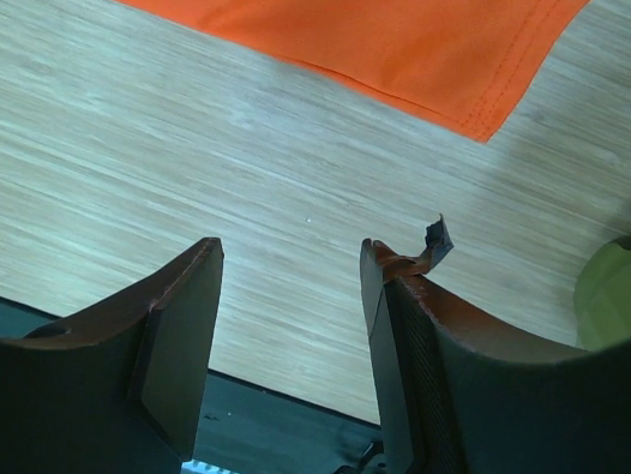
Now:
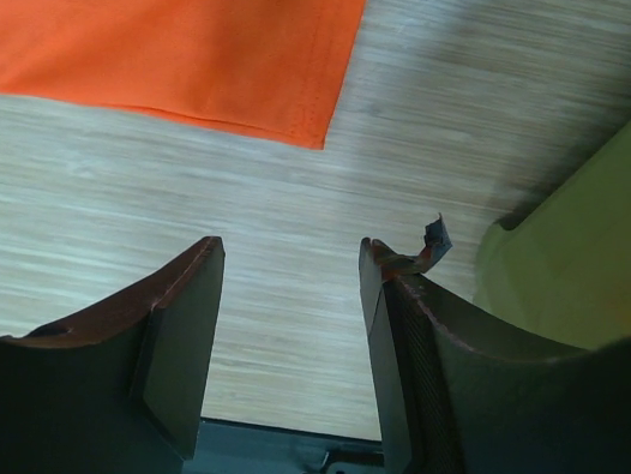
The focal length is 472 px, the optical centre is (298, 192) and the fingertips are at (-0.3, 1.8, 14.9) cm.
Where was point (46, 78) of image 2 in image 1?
[256, 28]
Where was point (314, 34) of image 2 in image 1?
[516, 35]
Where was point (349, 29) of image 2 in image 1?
[550, 37]
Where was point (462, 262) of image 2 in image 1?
[566, 274]
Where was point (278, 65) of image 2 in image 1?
[474, 57]
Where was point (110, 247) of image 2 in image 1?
[241, 201]
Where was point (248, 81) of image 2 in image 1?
[441, 66]
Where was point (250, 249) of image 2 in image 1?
[374, 226]
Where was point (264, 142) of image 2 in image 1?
[431, 127]
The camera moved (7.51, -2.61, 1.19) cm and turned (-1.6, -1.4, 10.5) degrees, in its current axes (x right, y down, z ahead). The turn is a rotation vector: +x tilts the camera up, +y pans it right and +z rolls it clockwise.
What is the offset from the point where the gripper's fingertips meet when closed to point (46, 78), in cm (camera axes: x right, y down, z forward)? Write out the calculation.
Match in image 1: (256, 28)
Lens distortion: small
Corrected for the turn = (256, 28) rotated by (1.6, 1.4, -10.5) degrees = (237, 23)
Parallax in x = 237 - 46 = 191 px
Pixels from centre = 237 - 298 = -61 px
Depth = (focal length * move right - pixels from centre * move ahead) / parallax = (472 * 7.51 - (-61) * 1.19) / 191 = (3544.72 - (-72.59)) / 191 = 3617.31 / 191 = 18.9 cm
Right of the camera = (x - centre x) * depth / focal length = (46 - 298) * 18.9 / 472 = -10.1 cm
Down from the camera = (y - centre y) * depth / focal length = (78 - 192) * 18.9 / 472 = -4.6 cm
From the fingertips = (right, down, depth) - fingertips = (-10.1, -4.6, 18.9) - (-0.3, 1.8, 14.9) = (-9.8, -6.4, 4.0) cm
Between the fingers? no
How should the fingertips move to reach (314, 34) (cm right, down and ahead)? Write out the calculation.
Match in image 1: (516, 35)
Lens distortion: small
Corrected for the turn = (516, 35) rotated by (1.6, 1.4, -10.5) degrees = (498, -21)
Parallax in x = 498 - 314 = 184 px
Pixels from centre = 498 - 298 = 200 px
Depth = (focal length * move right - pixels from centre * move ahead) / parallax = (472 * 7.51 - 200 * 1.19) / 184 = (3544.72 - 238) / 184 = 3306.72 / 184 = 18.0 cm
Right of the camera = (x - centre x) * depth / focal length = (314 - 298) * 18.0 / 472 = 0.6 cm
Down from the camera = (y - centre y) * depth / focal length = (34 - 192) * 18.0 / 472 = -6.0 cm
From the fingertips = (right, down, depth) - fingertips = (0.6, -6.0, 18.0) - (-0.3, 1.8, 14.9) = (0.9, -7.8, 3.1) cm
Between the fingers? no
